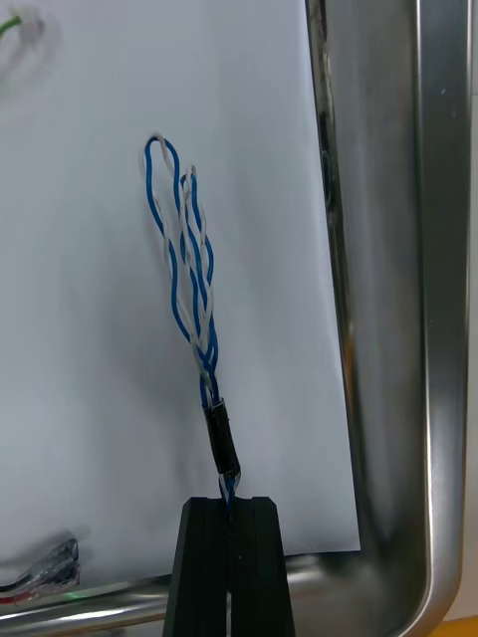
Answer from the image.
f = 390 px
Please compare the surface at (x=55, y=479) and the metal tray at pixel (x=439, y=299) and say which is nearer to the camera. the metal tray at pixel (x=439, y=299)
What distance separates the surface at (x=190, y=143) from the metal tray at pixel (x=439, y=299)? 2.9 in
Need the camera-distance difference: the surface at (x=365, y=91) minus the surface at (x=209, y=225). -0.8 in
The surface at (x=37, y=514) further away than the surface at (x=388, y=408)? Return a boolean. true
